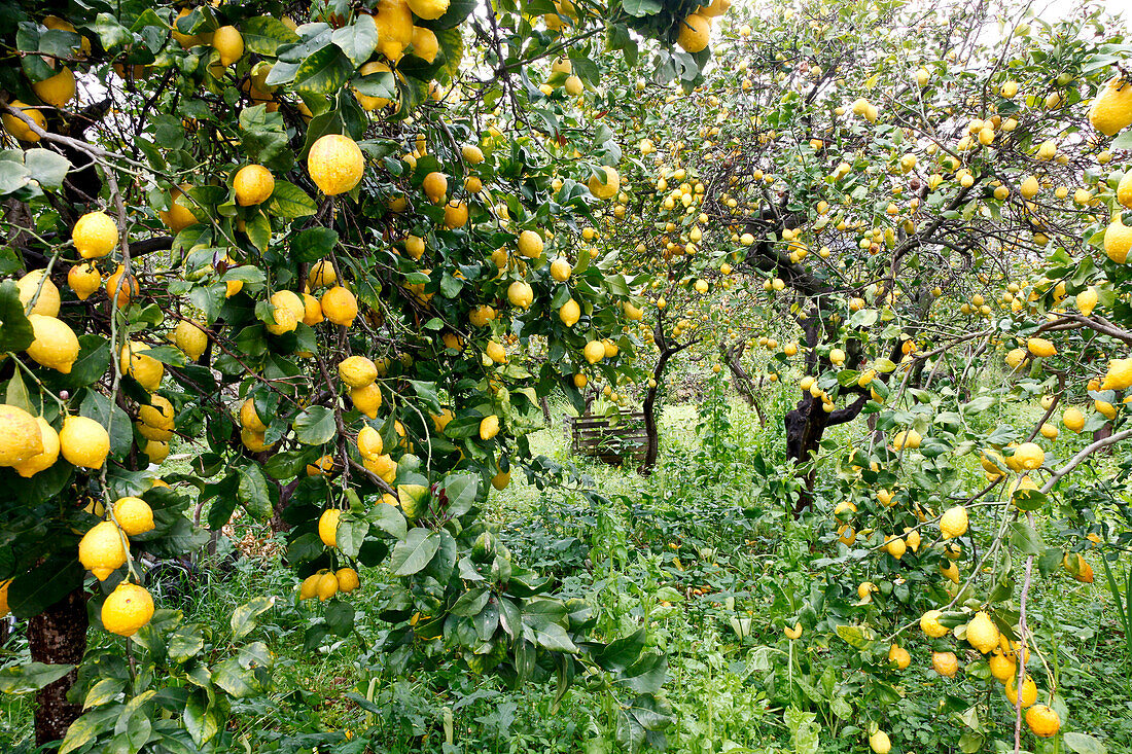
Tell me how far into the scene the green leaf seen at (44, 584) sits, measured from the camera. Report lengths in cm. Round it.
95 cm.
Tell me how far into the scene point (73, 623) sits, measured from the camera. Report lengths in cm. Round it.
125 cm.
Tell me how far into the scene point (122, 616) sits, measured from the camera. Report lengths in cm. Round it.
87 cm.
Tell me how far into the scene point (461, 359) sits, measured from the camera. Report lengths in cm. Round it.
140 cm.
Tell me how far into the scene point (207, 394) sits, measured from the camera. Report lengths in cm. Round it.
112 cm.
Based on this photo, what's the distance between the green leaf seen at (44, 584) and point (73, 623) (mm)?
384 mm.
